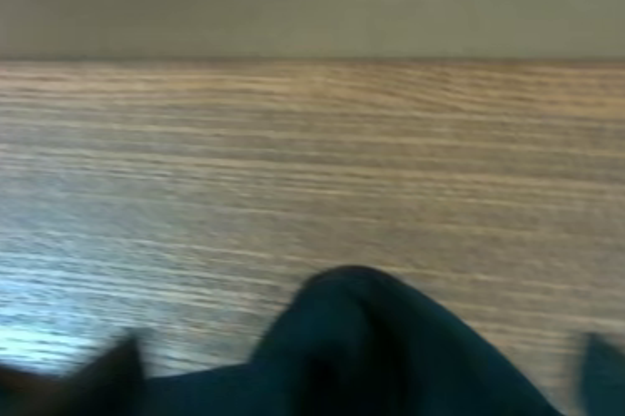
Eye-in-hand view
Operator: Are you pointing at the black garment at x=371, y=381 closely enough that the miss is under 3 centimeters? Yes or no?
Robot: no
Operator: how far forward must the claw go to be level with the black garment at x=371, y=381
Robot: 0.04 meters.
